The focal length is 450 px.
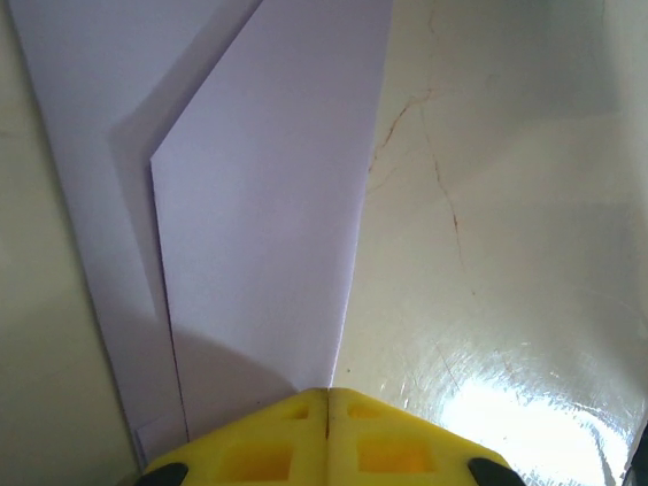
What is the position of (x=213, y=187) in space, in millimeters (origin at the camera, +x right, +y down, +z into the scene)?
(-19, -9, 76)

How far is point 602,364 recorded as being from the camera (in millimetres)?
208

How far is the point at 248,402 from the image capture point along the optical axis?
3.31 inches

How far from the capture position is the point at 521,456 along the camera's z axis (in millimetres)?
160

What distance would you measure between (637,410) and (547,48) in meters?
0.211

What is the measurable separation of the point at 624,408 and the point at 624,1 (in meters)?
0.196

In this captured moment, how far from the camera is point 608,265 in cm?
20.4

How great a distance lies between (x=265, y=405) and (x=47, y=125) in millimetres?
60

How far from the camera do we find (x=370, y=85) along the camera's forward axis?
0.099m

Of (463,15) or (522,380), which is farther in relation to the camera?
(522,380)

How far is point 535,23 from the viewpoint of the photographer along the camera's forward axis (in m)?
0.146

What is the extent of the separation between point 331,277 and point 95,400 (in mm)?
49

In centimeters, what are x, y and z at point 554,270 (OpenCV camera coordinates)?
(8.5, 1.0, 16.7)

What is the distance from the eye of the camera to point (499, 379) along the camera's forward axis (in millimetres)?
145

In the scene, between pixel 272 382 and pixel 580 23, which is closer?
pixel 272 382

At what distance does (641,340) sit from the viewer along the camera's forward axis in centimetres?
24.5

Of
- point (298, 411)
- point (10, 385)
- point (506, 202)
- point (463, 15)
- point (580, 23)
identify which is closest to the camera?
point (10, 385)

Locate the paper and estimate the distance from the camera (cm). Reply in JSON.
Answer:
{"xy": [262, 200], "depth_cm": 8.3}
